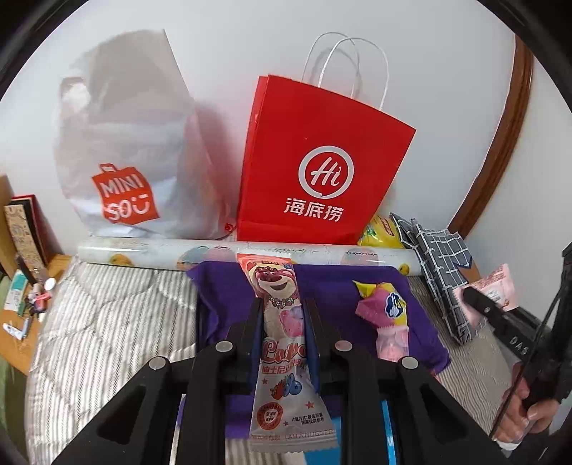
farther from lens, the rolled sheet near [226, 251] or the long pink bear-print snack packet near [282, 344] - the rolled sheet
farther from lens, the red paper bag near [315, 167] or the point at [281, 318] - the red paper bag near [315, 167]
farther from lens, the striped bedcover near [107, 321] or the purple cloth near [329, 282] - the purple cloth
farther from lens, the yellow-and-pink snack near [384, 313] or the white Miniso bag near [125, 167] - the yellow-and-pink snack
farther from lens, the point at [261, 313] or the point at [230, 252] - the point at [230, 252]
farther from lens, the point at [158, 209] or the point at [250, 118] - the point at [250, 118]
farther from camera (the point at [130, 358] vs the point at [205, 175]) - the point at [205, 175]
